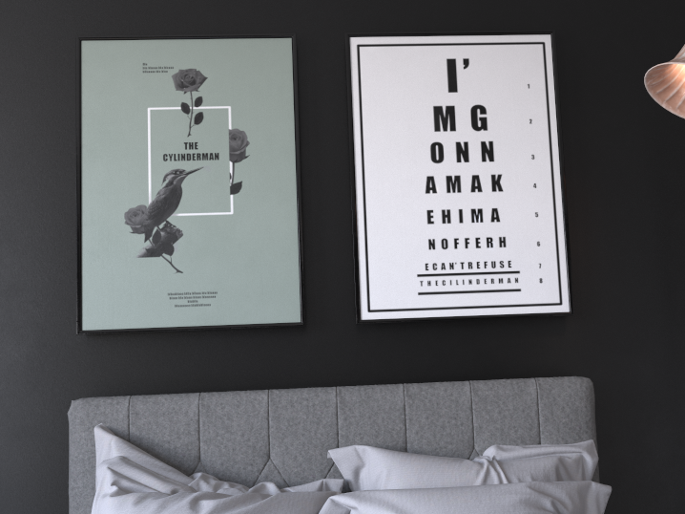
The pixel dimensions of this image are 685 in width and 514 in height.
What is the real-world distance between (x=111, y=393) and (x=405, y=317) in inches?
42.1

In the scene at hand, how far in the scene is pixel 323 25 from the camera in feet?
10.6

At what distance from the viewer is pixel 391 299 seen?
3.02m

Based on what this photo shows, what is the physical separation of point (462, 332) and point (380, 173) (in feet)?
2.14

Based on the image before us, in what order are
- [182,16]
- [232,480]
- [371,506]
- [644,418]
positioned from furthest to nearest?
[182,16] > [644,418] > [232,480] > [371,506]

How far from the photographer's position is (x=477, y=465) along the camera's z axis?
104 inches

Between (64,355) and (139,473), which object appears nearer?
(139,473)

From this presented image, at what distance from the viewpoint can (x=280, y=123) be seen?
312cm

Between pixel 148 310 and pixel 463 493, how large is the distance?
1293mm

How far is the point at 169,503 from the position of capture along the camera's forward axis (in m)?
2.40

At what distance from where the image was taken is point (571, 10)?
3255mm

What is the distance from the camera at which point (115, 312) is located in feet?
9.85

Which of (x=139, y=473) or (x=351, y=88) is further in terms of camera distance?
(x=351, y=88)

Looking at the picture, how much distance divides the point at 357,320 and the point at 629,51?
1480 millimetres

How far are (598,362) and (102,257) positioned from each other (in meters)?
1.82

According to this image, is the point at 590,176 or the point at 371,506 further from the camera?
the point at 590,176

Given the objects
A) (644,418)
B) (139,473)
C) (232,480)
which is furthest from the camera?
(644,418)

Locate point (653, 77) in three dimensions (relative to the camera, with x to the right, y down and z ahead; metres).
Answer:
(0.95, -0.55, 2.57)

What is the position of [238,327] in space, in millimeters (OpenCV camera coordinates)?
(-362, 247, 2991)

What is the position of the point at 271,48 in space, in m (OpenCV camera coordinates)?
(-0.26, -0.76, 3.16)

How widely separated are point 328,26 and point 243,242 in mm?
887

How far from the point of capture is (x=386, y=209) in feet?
10.1

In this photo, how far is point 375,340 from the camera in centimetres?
304
